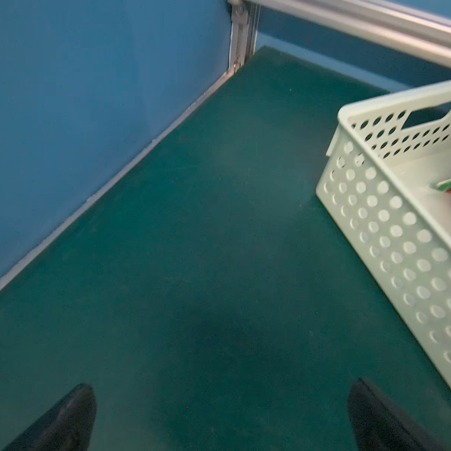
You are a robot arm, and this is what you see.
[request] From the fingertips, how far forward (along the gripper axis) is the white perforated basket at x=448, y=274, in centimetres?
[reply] 7.2 cm.
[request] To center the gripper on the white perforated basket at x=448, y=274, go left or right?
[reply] Right.
